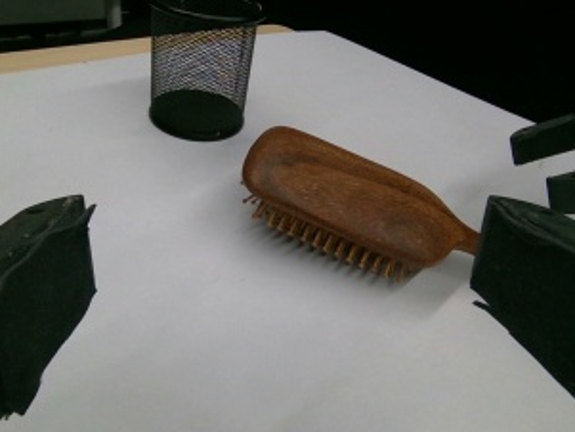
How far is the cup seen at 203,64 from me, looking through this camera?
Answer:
0.298 meters
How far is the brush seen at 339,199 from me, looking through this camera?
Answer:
0.240 meters
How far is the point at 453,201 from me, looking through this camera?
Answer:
0.352 meters
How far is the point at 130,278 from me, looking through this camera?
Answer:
0.220 meters
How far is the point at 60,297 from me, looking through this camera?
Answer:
0.074 meters
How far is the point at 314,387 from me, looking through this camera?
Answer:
0.198 meters
